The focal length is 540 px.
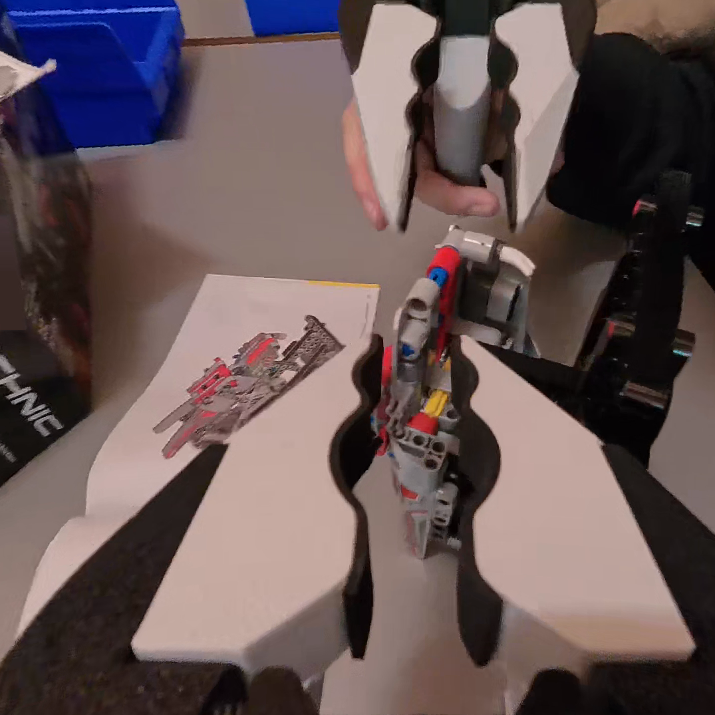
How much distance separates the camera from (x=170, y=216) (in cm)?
46.6

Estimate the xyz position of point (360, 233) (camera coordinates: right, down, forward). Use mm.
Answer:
(6, -96, 438)

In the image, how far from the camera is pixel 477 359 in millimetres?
120

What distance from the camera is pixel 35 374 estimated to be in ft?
0.969

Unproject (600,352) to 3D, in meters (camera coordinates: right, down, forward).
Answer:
(0.065, -0.001, 0.136)

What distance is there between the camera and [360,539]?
0.076m

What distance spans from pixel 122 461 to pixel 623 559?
27.2cm

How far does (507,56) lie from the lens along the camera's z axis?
0.197 m

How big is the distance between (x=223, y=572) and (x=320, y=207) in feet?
1.376

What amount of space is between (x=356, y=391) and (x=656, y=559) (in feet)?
0.207

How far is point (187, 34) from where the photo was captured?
0.734m

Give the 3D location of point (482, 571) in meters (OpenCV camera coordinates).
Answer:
(0.017, 0.030, 0.069)

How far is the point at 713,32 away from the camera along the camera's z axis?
0.837 meters

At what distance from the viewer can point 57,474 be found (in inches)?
12.05

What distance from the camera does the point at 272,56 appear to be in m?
0.678
